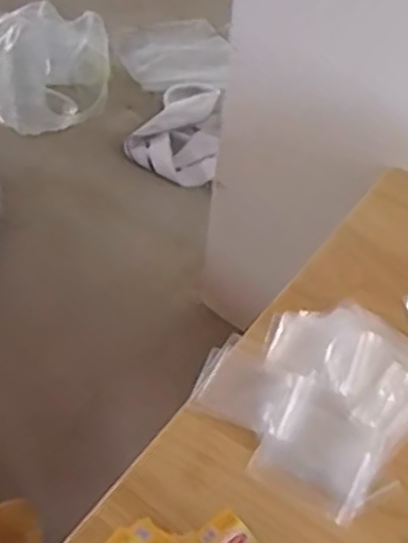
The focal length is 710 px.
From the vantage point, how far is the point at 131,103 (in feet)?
5.734

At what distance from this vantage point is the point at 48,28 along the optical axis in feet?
5.303

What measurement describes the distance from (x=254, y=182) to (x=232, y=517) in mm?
589

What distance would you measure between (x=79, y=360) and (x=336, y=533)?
2.744 ft

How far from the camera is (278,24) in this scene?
2.925 feet

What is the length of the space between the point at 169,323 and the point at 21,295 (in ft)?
0.953

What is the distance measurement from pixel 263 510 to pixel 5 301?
0.903 metres

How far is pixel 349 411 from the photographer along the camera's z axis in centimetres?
65.3

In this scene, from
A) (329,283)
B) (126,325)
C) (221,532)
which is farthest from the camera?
(126,325)

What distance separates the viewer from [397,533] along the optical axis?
60.9 cm

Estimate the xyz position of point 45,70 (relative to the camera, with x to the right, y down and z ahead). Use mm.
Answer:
(-358, -458, 1662)

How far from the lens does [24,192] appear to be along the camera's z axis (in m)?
1.463

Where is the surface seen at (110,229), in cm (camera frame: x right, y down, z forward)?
(-18.0, -8.1, 141.5)

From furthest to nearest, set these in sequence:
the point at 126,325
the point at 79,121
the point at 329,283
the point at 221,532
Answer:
1. the point at 79,121
2. the point at 126,325
3. the point at 329,283
4. the point at 221,532

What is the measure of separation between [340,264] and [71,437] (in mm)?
721

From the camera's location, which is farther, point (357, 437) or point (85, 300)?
point (85, 300)

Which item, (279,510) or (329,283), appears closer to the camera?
(279,510)

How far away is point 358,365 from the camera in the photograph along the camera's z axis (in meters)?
0.674

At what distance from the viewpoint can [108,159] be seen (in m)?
1.644

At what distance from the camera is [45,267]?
1413mm

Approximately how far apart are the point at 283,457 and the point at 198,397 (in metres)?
0.101

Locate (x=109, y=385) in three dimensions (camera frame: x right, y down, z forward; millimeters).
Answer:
(-174, 213, 1338)
